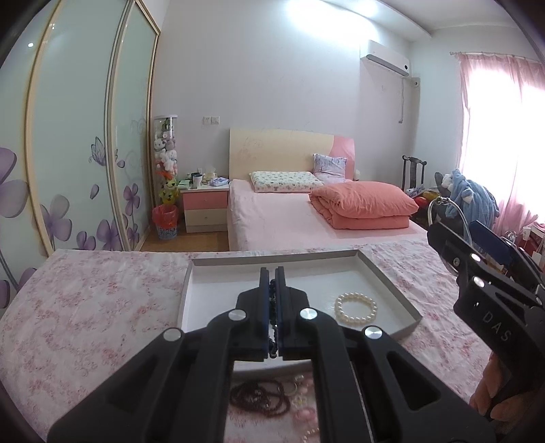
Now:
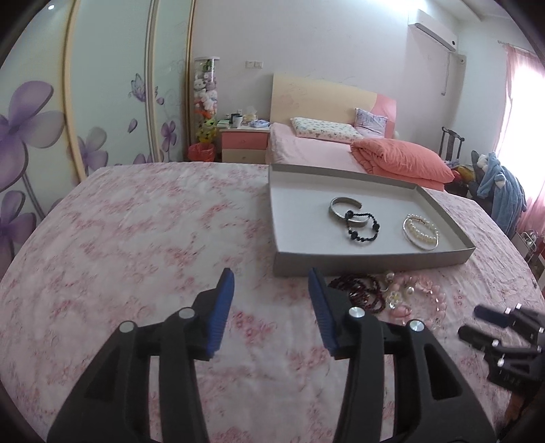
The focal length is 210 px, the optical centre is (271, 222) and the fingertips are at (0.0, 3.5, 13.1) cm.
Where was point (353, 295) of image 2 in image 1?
[255, 400]
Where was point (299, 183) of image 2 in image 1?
[221, 275]
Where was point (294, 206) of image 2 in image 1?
[212, 303]
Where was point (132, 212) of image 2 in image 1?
[79, 308]
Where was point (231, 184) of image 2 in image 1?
[160, 280]
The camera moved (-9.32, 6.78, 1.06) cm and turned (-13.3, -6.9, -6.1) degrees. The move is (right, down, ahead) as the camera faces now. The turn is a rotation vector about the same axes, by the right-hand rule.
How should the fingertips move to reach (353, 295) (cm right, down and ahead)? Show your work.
In image 1: (255, 400)
Lens distortion: too large to triangulate
Depth ≈ 18.4 cm
Right of the camera ≈ 8.0 cm
Down from the camera ≈ 7.1 cm
From the fingertips = (right, down, depth) - fingertips = (8.0, 7.1, 18.4) - (0.0, 3.5, 13.1) = (8.0, 3.6, 5.3) cm
Would the fingertips close on that exact spot? no
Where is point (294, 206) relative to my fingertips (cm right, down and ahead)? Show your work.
In image 1: (212, 303)
Lens distortion: too large to triangulate
Depth ≈ 30.0 cm
Right of the camera = (x - centre x) · depth / focal length = (294 - 271) · 30.0 / 210 = 3.3 cm
Down from the camera = (y - centre y) · depth / focal length = (206 - 222) · 30.0 / 210 = -2.3 cm
From the fingertips = (right, down, depth) - fingertips = (3.3, -2.3, 30.0) - (0.0, 3.5, 13.1) = (3.3, -5.8, 16.9) cm
Would the fingertips close on that exact spot? no
